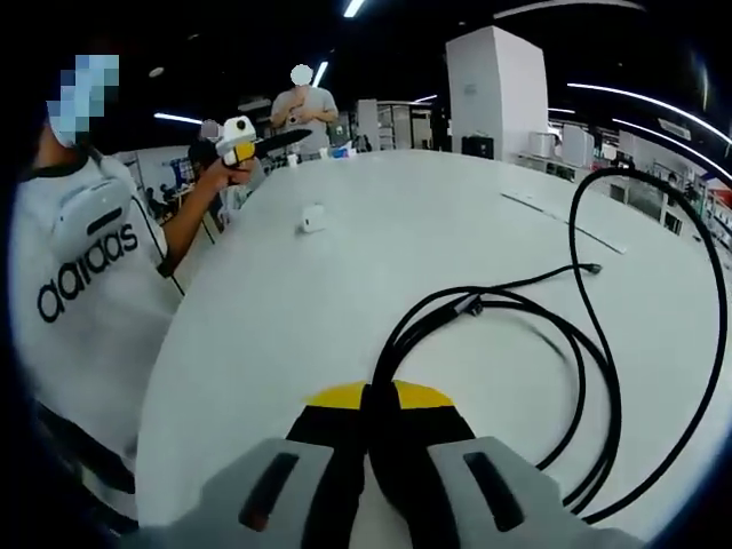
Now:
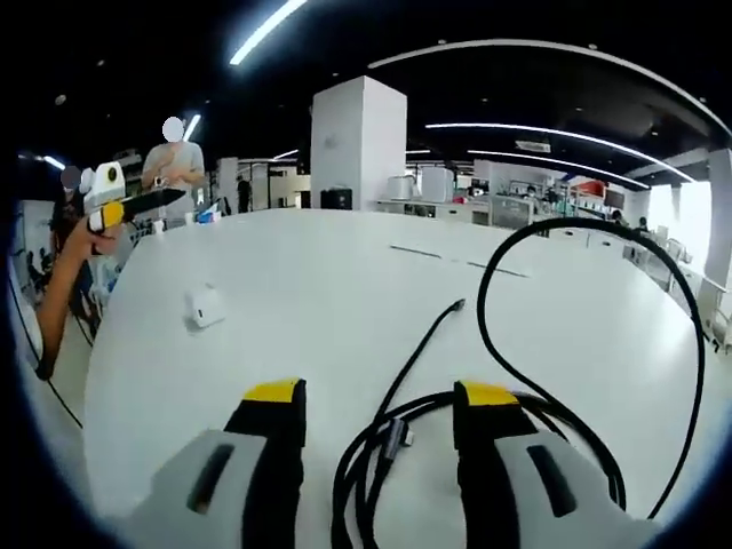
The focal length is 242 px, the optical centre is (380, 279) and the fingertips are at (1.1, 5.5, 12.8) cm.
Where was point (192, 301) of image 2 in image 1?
[302, 212]
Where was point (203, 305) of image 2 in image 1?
[309, 216]
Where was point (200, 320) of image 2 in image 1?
[306, 227]
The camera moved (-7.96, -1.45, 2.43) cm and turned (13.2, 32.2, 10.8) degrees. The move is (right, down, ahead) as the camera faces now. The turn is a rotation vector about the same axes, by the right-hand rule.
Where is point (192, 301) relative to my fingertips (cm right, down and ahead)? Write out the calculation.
In image 1: (302, 212)
Lens distortion: too large to triangulate
Depth by eye ~ 18.6 cm
Right of the camera ~ -18.6 cm
Down from the camera ~ 2.2 cm
Offset = (right, down, depth) - fingertips = (-18.6, 2.2, 18.6) - (1.1, 5.5, 12.8) = (-19.7, -3.3, 5.8) cm
Between the fingers? no
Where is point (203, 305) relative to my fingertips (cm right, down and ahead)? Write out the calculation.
In image 1: (309, 216)
Lens distortion: too large to triangulate
Depth by eye ~ 19.4 cm
Right of the camera ~ -17.8 cm
Down from the camera ~ 2.7 cm
Offset = (right, down, depth) - fingertips = (-17.8, 2.7, 19.4) - (1.1, 5.5, 12.8) = (-18.9, -2.8, 6.6) cm
Between the fingers? no
